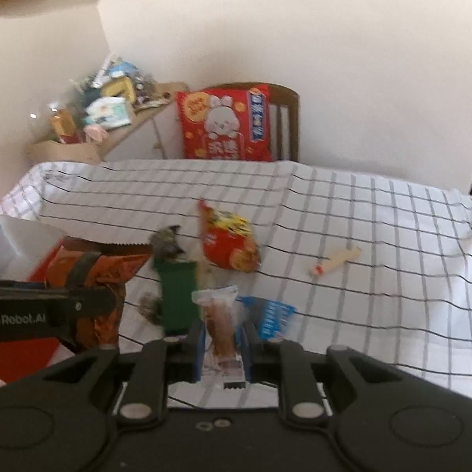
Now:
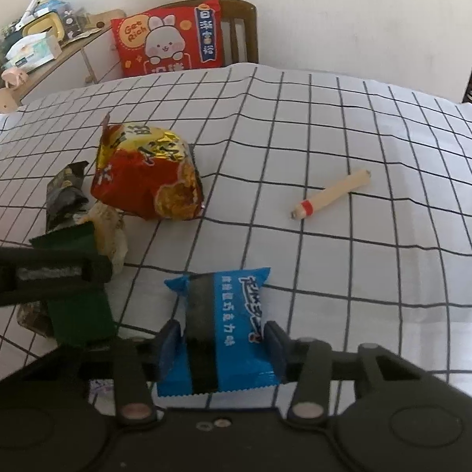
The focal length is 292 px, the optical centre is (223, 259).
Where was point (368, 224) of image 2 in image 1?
[355, 280]
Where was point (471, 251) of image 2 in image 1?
[423, 298]
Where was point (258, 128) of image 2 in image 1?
[294, 216]
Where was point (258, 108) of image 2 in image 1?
[295, 200]
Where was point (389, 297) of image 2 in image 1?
[361, 322]
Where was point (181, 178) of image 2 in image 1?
[247, 246]
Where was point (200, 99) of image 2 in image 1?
[254, 189]
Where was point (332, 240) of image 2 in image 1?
[331, 289]
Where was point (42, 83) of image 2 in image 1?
[121, 144]
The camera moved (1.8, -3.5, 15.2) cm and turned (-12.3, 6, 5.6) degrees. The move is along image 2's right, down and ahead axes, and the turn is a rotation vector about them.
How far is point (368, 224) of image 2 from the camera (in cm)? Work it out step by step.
In image 1: (355, 280)
Lens distortion: too large to triangulate
Depth ≈ 20.4 cm
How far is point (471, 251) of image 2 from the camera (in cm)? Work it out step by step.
In image 1: (423, 298)
Lens distortion: too large to triangulate
Depth ≈ 17.4 cm
